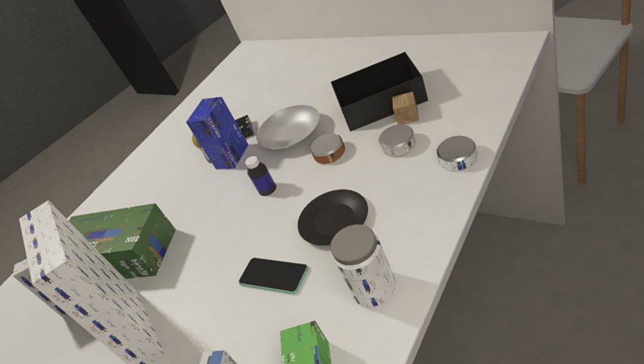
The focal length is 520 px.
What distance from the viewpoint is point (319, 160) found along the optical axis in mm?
1304

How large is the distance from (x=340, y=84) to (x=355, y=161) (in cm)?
27.5

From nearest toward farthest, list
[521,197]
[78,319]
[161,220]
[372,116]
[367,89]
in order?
[78,319], [161,220], [372,116], [367,89], [521,197]

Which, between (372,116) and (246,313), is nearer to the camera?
(246,313)

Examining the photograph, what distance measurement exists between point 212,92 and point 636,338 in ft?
5.028

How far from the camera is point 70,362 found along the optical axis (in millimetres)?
1121

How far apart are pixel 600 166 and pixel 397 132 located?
1203 millimetres

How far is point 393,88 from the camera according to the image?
1316mm

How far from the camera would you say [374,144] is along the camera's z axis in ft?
4.266

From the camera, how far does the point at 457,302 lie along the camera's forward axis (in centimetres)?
182.7

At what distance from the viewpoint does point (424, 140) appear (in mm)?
1248

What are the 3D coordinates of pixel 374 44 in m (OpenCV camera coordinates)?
(0.168, -0.436, 1.660)

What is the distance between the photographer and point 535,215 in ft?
6.351

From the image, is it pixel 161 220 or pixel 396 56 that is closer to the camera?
pixel 161 220

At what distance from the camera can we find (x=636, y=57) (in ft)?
7.936

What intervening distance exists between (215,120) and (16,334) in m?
0.692

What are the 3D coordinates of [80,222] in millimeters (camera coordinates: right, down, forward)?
(-601, 100, 1310)
